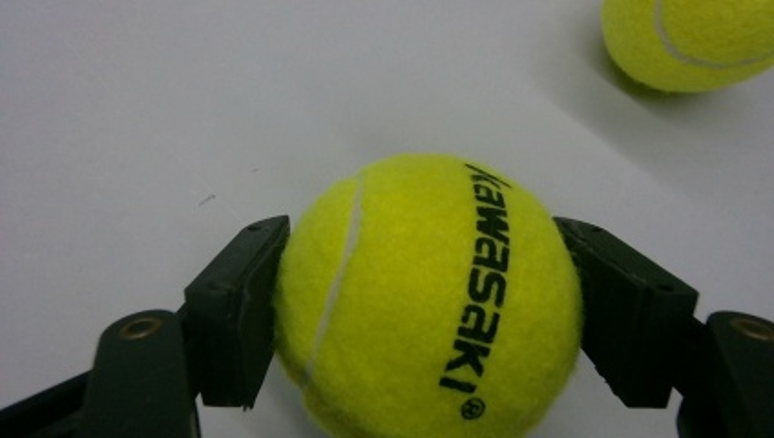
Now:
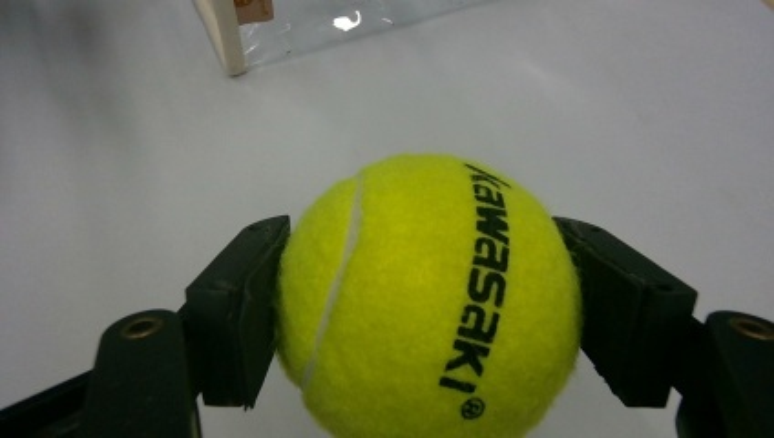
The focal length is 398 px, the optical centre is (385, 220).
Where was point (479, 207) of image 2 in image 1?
on the gripper
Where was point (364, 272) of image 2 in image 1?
moved
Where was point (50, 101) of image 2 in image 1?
out of view
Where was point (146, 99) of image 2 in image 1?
out of view
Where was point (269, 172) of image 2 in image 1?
out of view
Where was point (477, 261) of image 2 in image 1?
on the gripper
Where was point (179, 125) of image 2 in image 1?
out of view
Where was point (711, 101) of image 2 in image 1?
out of view
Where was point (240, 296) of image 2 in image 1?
on the gripper
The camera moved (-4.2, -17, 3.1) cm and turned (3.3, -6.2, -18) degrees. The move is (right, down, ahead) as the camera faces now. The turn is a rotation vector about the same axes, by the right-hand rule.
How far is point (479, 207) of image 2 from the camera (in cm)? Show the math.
In image 1: it moves with the camera, so can't triangulate
Depth ≈ 7.2 cm
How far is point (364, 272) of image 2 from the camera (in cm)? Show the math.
In image 1: it moved, so can't triangulate
Depth ≈ 6.7 cm
